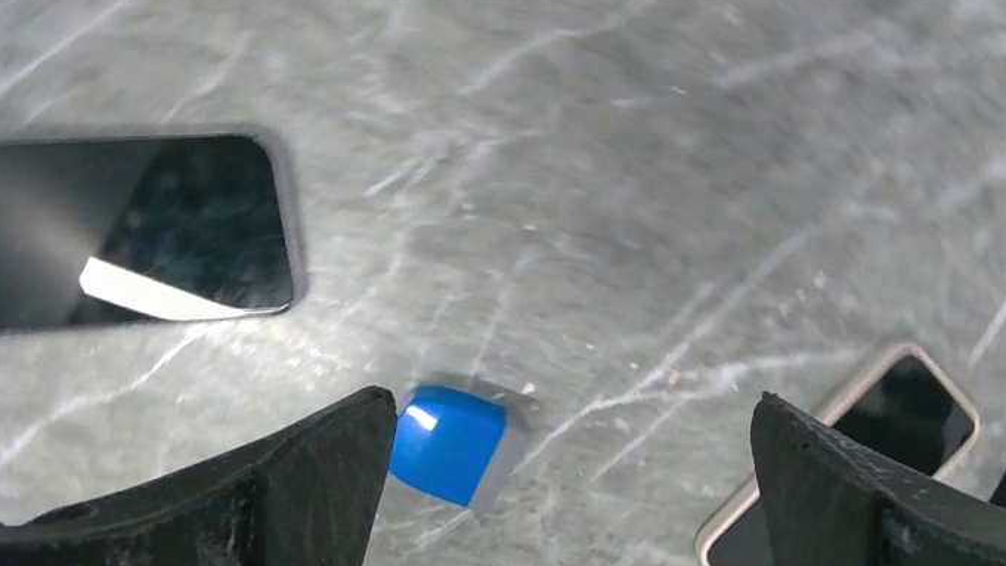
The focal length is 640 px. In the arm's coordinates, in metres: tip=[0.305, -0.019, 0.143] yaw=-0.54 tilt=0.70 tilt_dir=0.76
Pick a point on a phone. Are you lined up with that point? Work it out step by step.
Phone: at (135, 226)
Spot straight below the gripper: (517, 300)
Error right in the picture ≈ -0.141 m
Error up in the picture ≈ 0.033 m
Picture right, in the arm's axes = (cos(yaw), sin(yaw)) = (cos(-0.54), sin(-0.54)) = (0.858, -0.514)
Picture up, in the arm's axes = (-sin(yaw), cos(yaw)) = (0.514, 0.858)
Move = error right * picture right + error up * picture up = -0.141 * (0.858, -0.514) + 0.033 * (0.514, 0.858) = (-0.104, 0.101) m
Target = tip + move = (0.305, -0.019) + (-0.104, 0.101) = (0.201, 0.082) m
Length of the move = sqrt((-0.104)^2 + 0.101^2) = 0.145 m
Lined up (within 0.02 m)? 0.145 >= 0.02, so no
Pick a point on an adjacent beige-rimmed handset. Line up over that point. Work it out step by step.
Adjacent beige-rimmed handset: at (900, 410)
Spot straight below the gripper: (517, 300)
Error right in the picture ≈ 0.185 m
Error up in the picture ≈ -0.058 m
Picture right, in the arm's axes = (cos(yaw), sin(yaw)) = (cos(-0.54), sin(-0.54)) = (0.858, -0.514)
Picture up, in the arm's axes = (-sin(yaw), cos(yaw)) = (0.514, 0.858)
Move = error right * picture right + error up * picture up = 0.185 * (0.858, -0.514) + (-0.058) * (0.514, 0.858) = (0.129, -0.145) m
Target = tip + move = (0.305, -0.019) + (0.129, -0.145) = (0.434, -0.164) m
Length of the move = sqrt(0.129^2 + (-0.145)^2) = 0.194 m
Lined up already (within 0.02 m)? 0.194 >= 0.02, so no
